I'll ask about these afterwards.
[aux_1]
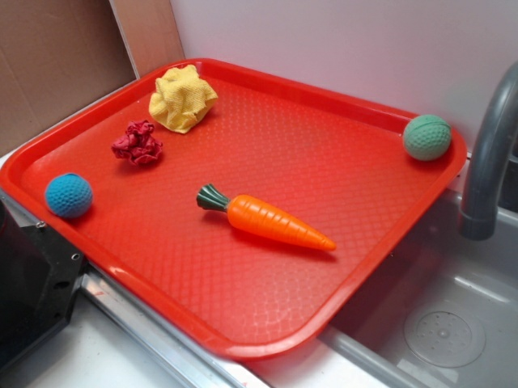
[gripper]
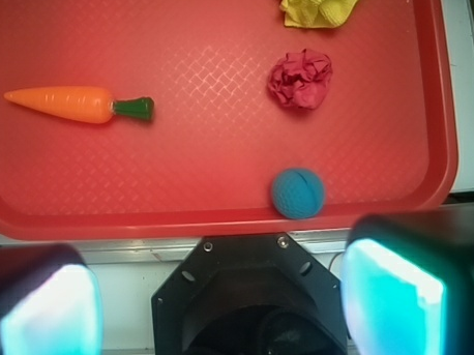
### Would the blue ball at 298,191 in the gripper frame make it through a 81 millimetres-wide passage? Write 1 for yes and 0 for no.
1

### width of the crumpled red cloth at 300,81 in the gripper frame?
47 millimetres, roughly.

